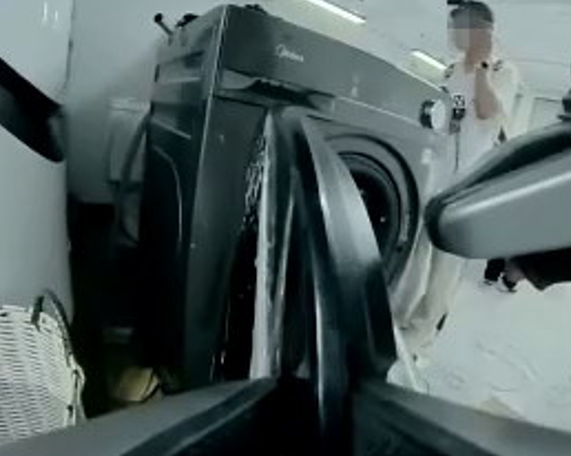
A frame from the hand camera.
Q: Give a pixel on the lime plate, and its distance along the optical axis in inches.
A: Not found
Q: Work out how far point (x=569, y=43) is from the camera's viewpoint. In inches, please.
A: 112.0 inches
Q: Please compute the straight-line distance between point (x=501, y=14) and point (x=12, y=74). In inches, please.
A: 174.3 inches
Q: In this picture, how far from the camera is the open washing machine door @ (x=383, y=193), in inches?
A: 27.1 inches
